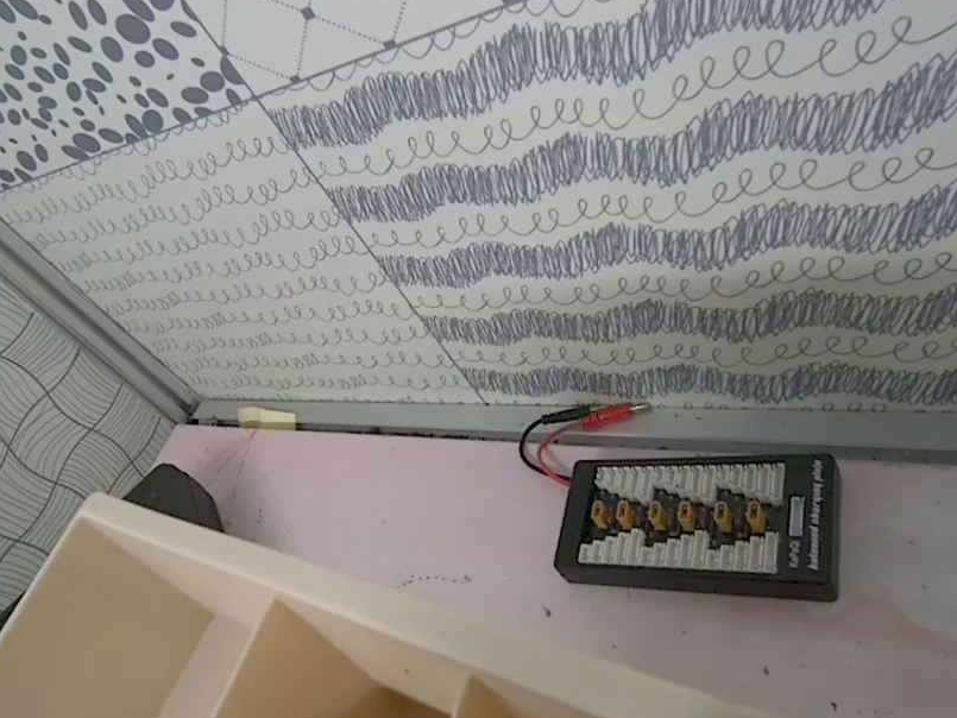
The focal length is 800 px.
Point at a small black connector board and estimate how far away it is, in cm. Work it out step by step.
Position in the image: (692, 526)
Edge pixels: (563, 523), (836, 528)
Size in the image = √((836 − 563)² + (528 − 523)²) = 273 px
True size ≈ 14.1 cm
Depth = focal length × true size / size in the image = 800 × 14.1 / 273 = 41.3 cm
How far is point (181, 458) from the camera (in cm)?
76.6
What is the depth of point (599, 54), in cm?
33.7
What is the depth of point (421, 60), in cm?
37.9
